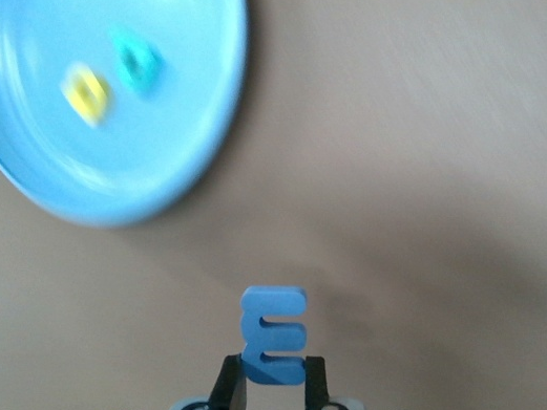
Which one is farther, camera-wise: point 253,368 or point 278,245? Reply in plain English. Comparing how far point 253,368 and point 278,245 are from the camera, the farther is point 278,245.
